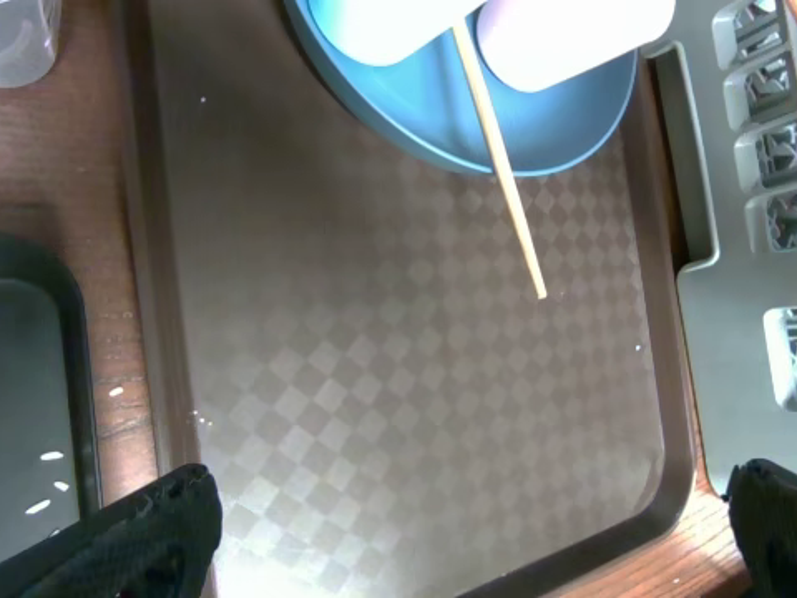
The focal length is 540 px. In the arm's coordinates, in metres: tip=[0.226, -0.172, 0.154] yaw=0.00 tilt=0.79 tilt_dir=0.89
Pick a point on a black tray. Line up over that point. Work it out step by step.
Black tray: pixel (14, 401)
Where the gripper would land: (264, 419)
Error right in the picture ≈ -0.085 m
Error up in the picture ≈ 0.009 m
Picture right, in the arm's axes = (cos(yaw), sin(yaw)) = (cos(0.00), sin(0.00)) = (1.000, 0.000)
Picture up, in the arm's axes = (-sin(yaw), cos(yaw)) = (0.000, 1.000)
Move = error right × picture right + error up × picture up = -0.085 × (1.000, 0.000) + 0.009 × (0.000, 1.000) = (-0.085, 0.009) m
Goal = tip + move = (0.226, -0.172) + (-0.085, 0.009) = (0.141, -0.163) m
Distance to move = √((-0.085)² + 0.009²) = 0.085 m
Already lined up (within 0.02 m)? 0.085 ≥ 0.02, so no
